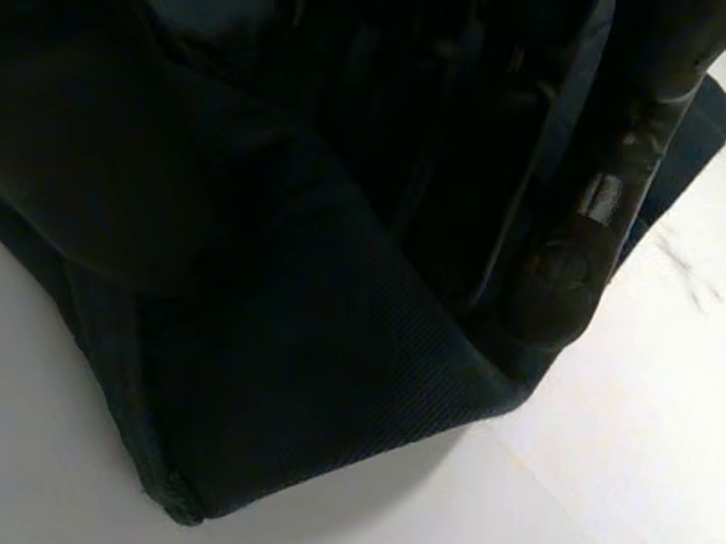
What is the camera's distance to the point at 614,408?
8.26 inches

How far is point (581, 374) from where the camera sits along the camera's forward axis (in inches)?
8.28

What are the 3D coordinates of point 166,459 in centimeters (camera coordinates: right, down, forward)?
(-3.2, 3.1, 11.3)

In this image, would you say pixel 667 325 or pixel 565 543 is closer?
pixel 565 543

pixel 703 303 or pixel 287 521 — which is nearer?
pixel 287 521

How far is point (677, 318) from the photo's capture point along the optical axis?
0.265m

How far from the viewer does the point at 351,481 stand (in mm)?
143

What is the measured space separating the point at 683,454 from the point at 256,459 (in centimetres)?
15.7

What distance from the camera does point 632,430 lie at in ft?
0.686

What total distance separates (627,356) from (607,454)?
45 millimetres

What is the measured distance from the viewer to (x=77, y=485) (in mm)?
114

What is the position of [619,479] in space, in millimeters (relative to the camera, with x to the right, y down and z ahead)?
(69, 56, 193)

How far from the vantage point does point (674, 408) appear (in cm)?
22.9

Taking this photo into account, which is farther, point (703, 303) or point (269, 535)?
point (703, 303)

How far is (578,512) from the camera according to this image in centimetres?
17.7

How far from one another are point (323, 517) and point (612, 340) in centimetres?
13.1

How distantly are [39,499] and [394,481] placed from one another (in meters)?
0.072
